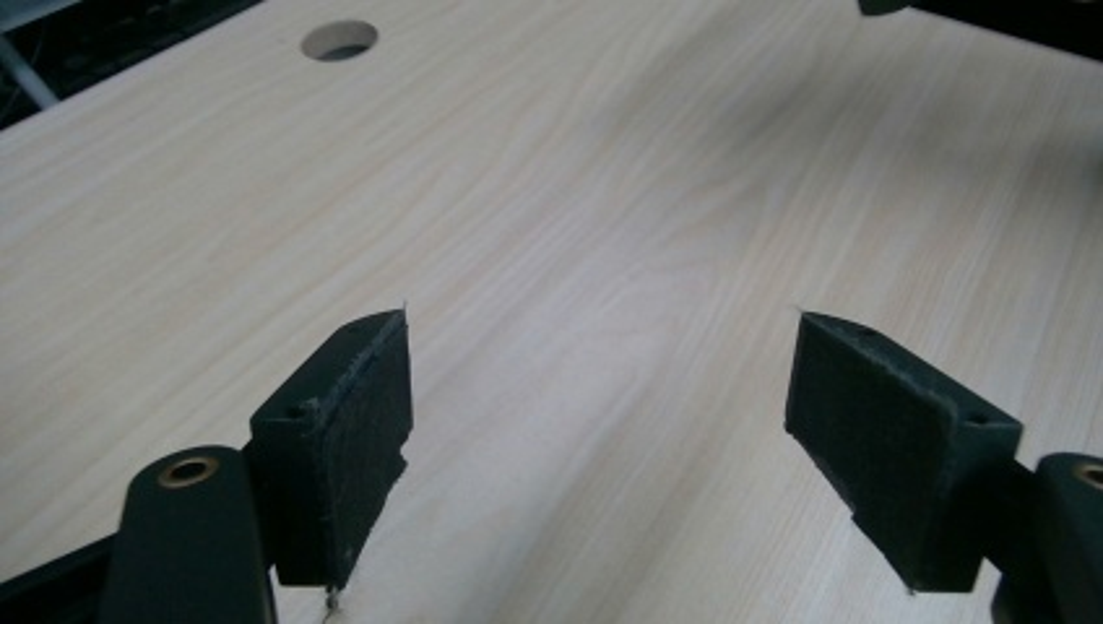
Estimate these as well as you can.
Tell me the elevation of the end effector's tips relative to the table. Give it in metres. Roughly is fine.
The drop is 0.10 m.
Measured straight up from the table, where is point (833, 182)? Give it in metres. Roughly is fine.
Its height is 0.00 m.
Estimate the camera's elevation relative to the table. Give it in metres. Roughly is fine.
It's 0.20 m up.
